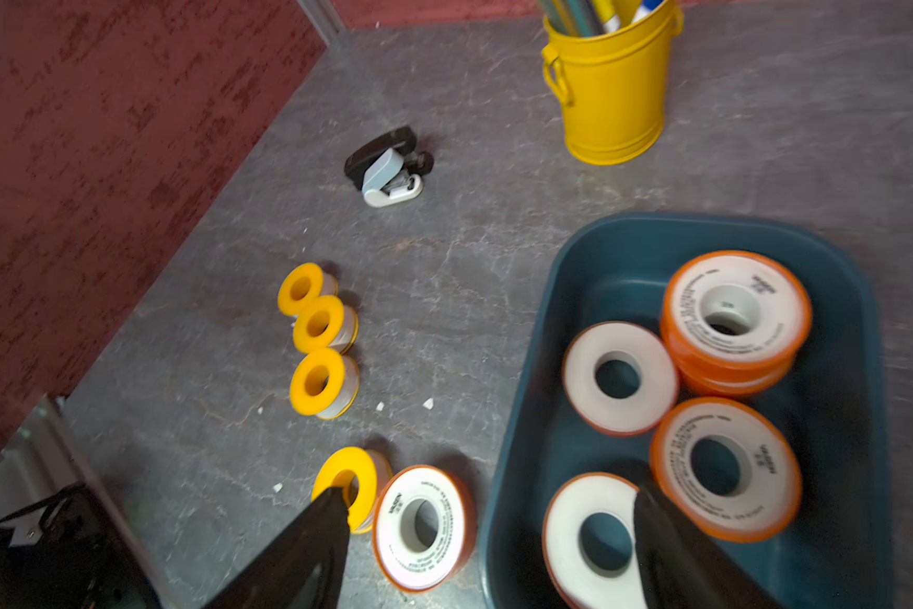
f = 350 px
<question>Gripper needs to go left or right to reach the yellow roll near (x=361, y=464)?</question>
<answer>Confirmed: left.</answer>
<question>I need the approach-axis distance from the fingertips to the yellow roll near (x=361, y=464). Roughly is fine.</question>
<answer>0.13 m.</answer>
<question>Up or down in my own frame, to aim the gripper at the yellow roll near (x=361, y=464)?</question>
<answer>Move the gripper down.</answer>
